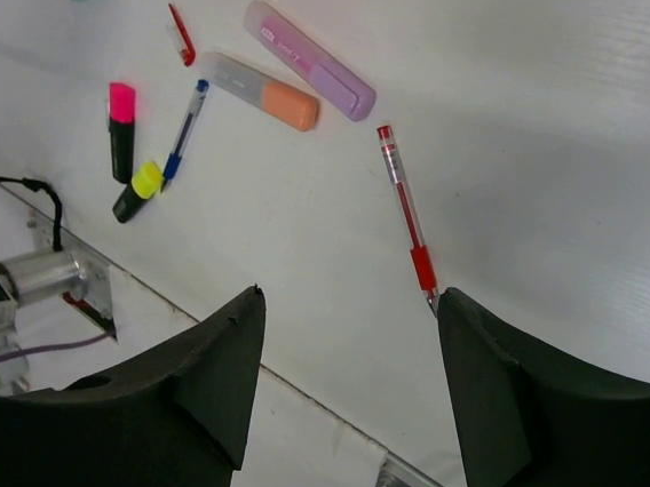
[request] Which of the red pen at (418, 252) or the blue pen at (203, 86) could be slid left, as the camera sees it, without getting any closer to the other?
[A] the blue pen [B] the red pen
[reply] [A] the blue pen
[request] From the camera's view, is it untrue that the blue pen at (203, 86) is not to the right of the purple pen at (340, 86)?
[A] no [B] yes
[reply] [A] no
